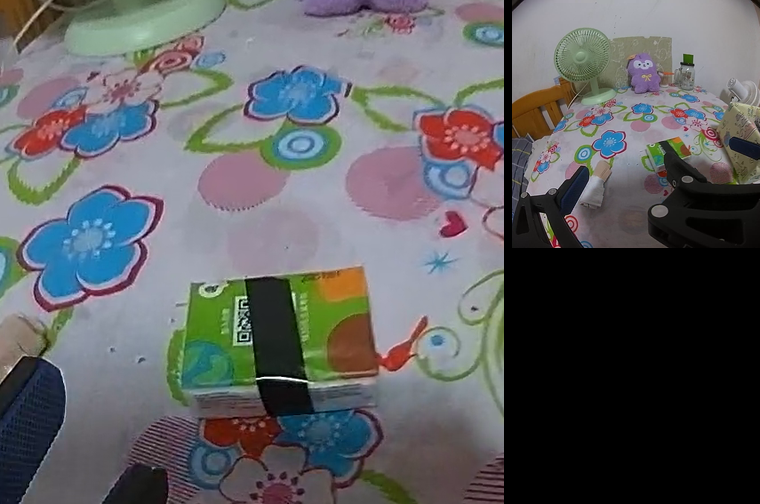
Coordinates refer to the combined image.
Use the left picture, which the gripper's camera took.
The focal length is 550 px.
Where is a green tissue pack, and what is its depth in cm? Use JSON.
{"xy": [280, 342], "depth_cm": 19.9}
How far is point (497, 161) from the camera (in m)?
0.304
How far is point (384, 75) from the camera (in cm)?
39.5
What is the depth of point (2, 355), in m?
0.214
